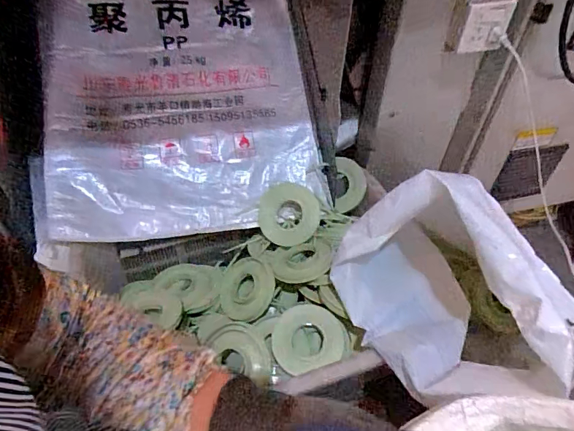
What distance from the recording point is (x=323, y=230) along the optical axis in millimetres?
886

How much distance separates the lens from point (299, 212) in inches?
35.27

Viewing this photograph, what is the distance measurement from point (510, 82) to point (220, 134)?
1.931 feet

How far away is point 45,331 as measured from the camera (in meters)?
0.337

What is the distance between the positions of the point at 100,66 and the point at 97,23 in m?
0.095

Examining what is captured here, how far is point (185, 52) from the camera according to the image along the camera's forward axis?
94.8 centimetres

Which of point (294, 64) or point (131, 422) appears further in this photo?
point (294, 64)

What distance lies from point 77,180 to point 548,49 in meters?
0.904

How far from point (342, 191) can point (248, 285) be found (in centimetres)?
29.8

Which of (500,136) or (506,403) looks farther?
(500,136)

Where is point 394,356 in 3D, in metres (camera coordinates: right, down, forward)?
(0.161, 0.210, 0.636)

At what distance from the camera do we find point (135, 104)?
91.3 centimetres

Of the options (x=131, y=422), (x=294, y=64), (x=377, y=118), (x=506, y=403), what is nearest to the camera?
(x=131, y=422)

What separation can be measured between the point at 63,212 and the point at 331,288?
1.746 feet

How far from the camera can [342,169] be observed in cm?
96.3

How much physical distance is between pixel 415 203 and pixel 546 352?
25.6 centimetres

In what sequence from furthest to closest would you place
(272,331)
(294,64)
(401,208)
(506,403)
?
(294,64)
(272,331)
(401,208)
(506,403)

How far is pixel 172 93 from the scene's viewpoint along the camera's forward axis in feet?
3.064

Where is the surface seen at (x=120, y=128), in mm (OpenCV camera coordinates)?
(-352, -183, 901)

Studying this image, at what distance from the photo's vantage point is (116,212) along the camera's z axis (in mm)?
852

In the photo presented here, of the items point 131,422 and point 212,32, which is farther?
point 212,32

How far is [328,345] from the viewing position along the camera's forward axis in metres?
0.806

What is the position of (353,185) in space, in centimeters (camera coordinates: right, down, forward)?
(15.1, -6.7, 96.8)
